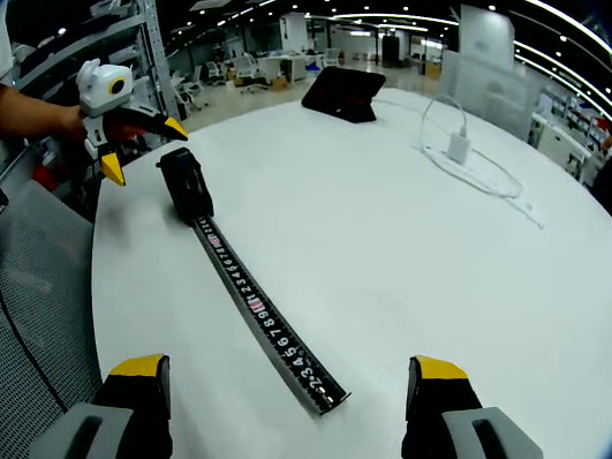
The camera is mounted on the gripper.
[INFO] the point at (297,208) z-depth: 29.3 centimeters
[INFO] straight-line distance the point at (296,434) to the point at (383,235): 21.0 centimeters
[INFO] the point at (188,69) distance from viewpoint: 422.1 centimeters
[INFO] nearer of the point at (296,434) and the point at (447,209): the point at (296,434)
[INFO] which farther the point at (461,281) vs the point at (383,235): the point at (383,235)
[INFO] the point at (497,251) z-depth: 23.7 centimeters
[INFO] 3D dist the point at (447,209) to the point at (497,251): 9.1 centimeters
